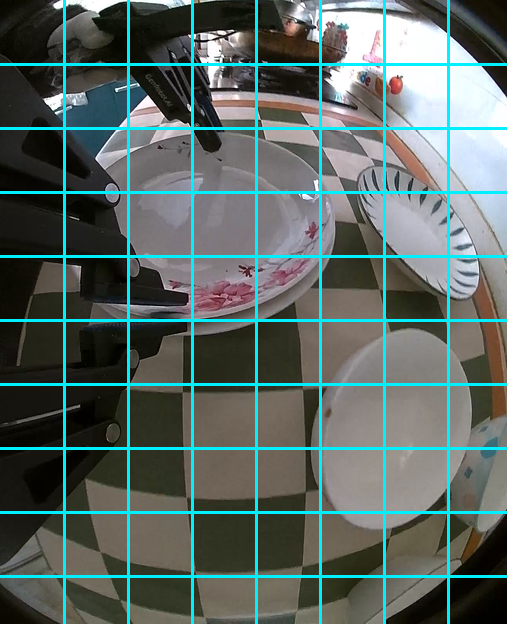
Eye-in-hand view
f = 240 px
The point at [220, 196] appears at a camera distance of 7 inches.
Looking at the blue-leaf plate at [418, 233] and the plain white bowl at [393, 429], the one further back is the blue-leaf plate.
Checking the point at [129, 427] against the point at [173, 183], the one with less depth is the point at [129, 427].
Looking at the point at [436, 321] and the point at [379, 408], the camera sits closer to the point at [379, 408].
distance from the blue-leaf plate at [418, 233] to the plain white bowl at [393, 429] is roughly 8 inches
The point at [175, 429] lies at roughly 5 inches from the camera.
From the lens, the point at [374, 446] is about 5 inches away.
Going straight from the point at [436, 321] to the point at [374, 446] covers 5 inches.
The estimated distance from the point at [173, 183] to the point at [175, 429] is 8 inches.
